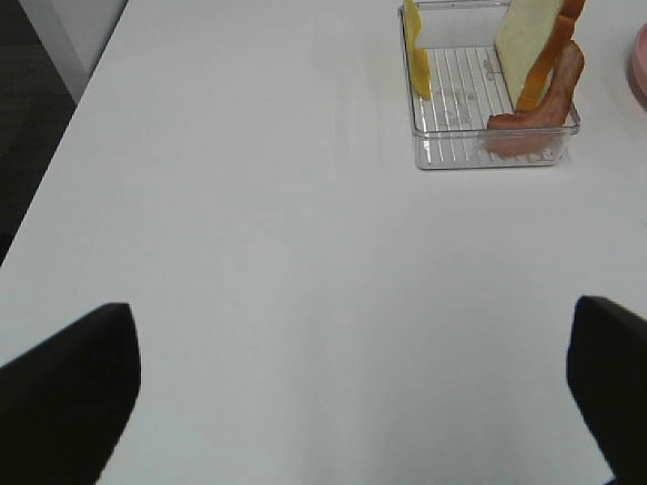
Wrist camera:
In gripper coordinates, the offset from the fingertips to the bread slice near [536, 30] is 16.6 cm right, 3.5 cm up and 39.7 cm forward.
